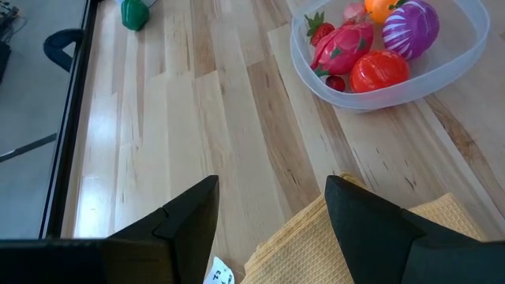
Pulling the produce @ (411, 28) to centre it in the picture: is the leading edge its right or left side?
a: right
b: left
b
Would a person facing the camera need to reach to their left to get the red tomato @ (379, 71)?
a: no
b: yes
b
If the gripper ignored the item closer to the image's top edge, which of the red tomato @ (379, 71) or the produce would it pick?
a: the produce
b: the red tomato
b
